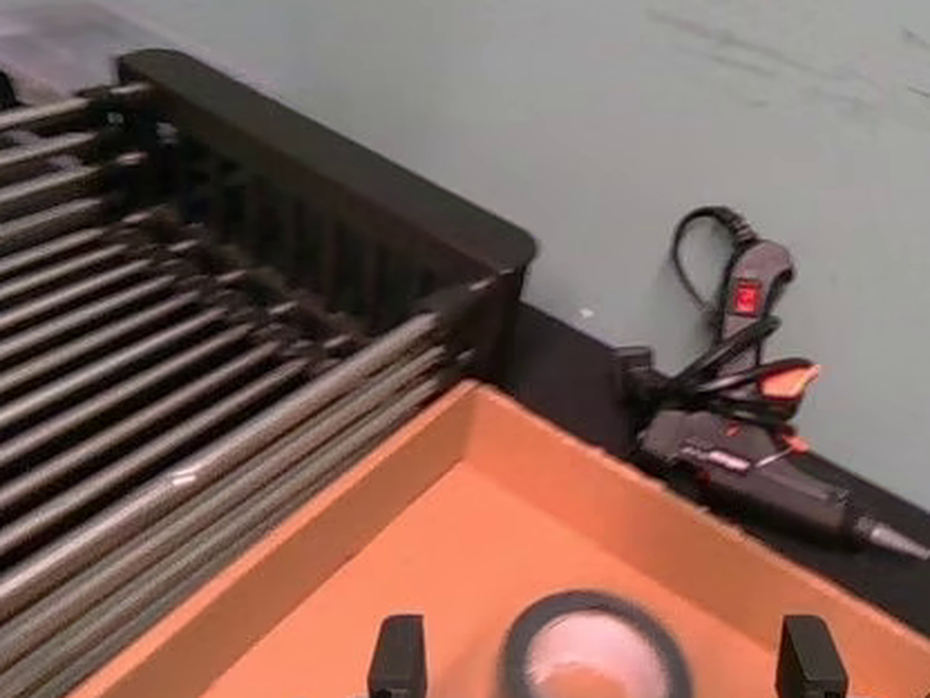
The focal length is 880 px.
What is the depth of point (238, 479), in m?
0.244
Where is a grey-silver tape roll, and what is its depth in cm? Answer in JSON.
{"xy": [595, 683], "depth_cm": 29.0}
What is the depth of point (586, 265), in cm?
42.8
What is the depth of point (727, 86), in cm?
35.1
